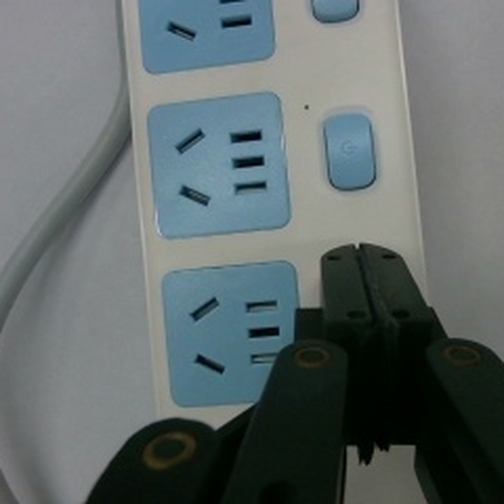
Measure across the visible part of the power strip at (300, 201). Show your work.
Actual span ≈ 7.0 cm
Edge pixels: (142, 215), (416, 191)
Apparent span = √((416 - 142)² + (215 - 191)²) = 275 px
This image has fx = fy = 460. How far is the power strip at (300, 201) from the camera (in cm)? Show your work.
Distance from the camera = focal length × actual span / apparent span = 460 × 7.0 / 275 = 11.7 cm
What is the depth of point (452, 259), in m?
0.14
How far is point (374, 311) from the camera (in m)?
0.08
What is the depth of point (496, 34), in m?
0.14
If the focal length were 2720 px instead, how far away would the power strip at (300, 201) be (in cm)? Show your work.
Distance from the camera = focal length × actual span / apparent span = 2720 × 7.0 / 275 = 69.2 cm
